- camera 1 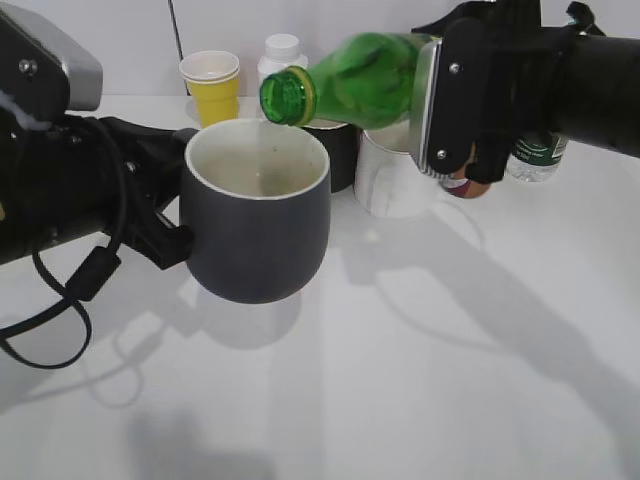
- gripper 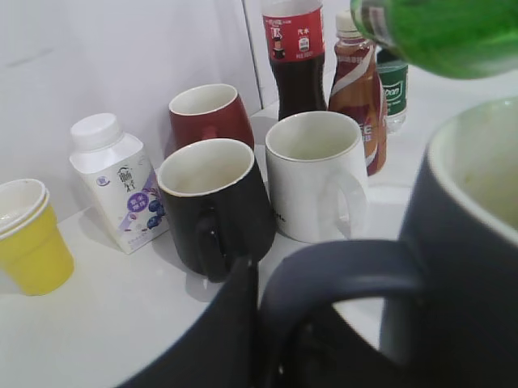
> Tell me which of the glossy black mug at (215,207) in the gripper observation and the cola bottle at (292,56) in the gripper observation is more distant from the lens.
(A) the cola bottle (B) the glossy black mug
(A) the cola bottle
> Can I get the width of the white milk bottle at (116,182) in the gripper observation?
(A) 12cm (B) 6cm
(B) 6cm
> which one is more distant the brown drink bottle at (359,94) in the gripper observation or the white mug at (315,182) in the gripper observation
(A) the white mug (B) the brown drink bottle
(B) the brown drink bottle
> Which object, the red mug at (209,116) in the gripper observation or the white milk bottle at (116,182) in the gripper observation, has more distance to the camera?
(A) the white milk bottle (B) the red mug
(B) the red mug
